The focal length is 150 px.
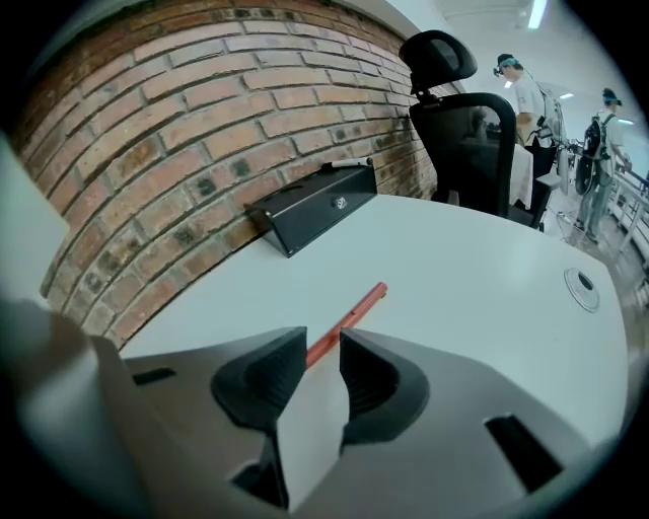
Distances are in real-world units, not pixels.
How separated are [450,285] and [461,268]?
0.097ft

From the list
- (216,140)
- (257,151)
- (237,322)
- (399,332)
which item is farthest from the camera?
(257,151)

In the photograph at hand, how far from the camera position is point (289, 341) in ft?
0.29

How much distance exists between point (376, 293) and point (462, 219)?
7.55 inches

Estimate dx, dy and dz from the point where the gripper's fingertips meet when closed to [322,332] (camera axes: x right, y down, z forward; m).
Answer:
(0.007, 0.017, 0.022)

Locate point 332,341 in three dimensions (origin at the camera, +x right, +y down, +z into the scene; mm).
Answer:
(7, 71, 115)

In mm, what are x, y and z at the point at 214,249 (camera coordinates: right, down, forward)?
(-225, -9, 280)

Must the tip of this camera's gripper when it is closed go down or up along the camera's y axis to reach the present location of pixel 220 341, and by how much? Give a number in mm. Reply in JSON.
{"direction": "down", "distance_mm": 50}

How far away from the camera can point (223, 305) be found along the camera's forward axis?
0.19 metres

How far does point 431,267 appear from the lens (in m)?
0.14

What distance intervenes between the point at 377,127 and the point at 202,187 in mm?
577

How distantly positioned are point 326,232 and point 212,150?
0.27 metres

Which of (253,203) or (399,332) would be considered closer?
(399,332)

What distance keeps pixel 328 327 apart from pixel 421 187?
100.4cm

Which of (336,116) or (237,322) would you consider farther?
(336,116)

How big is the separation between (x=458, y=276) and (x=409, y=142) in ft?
2.56

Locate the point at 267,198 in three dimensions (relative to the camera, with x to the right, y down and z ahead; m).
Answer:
(-0.110, -0.111, 0.283)

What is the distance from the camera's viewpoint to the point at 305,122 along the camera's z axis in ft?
0.99

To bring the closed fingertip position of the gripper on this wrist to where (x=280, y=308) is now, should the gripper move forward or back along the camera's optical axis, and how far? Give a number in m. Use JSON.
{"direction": "forward", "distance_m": 0.056}

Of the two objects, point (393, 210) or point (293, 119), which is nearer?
point (393, 210)

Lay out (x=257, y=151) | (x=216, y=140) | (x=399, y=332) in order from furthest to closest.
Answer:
(x=257, y=151) → (x=216, y=140) → (x=399, y=332)

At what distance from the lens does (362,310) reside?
0.414 ft

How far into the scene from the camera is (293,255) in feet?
0.77

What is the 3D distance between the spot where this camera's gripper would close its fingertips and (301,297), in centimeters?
6.3

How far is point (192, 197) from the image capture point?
224 mm

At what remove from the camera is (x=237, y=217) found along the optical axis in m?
0.29

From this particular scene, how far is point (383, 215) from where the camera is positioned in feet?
0.82
